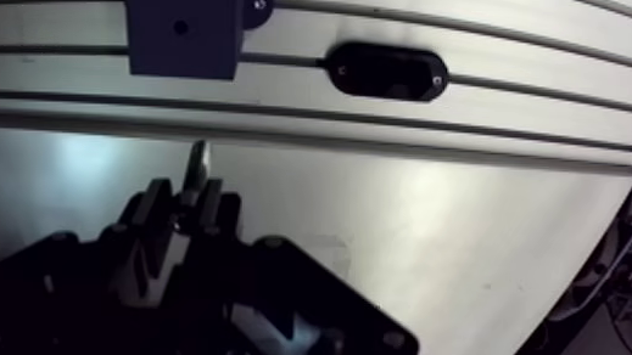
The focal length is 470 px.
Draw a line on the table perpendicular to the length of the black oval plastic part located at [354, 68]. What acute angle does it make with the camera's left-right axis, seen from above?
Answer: Roughly 82°.
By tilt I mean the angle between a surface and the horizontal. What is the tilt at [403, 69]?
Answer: Roughly 62°.
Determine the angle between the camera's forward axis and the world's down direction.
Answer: Roughly 37°.
